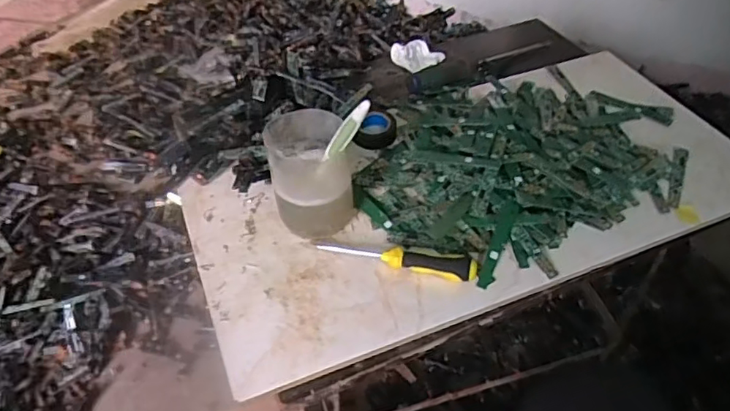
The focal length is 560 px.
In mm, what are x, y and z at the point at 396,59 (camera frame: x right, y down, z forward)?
(42, -191, 740)

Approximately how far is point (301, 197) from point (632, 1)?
1.024m

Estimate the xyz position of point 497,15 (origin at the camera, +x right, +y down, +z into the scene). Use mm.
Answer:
(322, -460, 1367)

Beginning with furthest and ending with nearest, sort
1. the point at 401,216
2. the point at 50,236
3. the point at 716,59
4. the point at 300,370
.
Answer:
the point at 716,59
the point at 50,236
the point at 401,216
the point at 300,370

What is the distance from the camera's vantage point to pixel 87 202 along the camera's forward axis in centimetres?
108.4

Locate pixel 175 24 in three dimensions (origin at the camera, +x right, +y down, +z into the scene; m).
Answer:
(-0.497, -0.474, 1.476)

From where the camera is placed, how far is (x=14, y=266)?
0.965m

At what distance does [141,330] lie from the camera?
92.8 centimetres

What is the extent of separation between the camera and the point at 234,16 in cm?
149.2

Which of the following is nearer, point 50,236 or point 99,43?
point 50,236

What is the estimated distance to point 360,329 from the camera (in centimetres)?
46.9

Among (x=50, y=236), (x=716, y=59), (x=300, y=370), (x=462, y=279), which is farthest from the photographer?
(x=716, y=59)

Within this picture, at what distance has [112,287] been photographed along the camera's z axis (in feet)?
3.166

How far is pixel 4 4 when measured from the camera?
137.5cm

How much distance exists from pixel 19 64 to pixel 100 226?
24.74 inches

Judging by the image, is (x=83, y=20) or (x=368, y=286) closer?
(x=368, y=286)

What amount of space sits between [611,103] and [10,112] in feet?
4.094

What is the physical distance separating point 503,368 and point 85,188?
87.0cm

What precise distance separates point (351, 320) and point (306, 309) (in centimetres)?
4.1

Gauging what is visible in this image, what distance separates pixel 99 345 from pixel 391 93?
61.4 centimetres

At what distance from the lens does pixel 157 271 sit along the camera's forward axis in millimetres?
990

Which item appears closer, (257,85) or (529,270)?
(529,270)

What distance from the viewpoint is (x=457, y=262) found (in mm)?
502
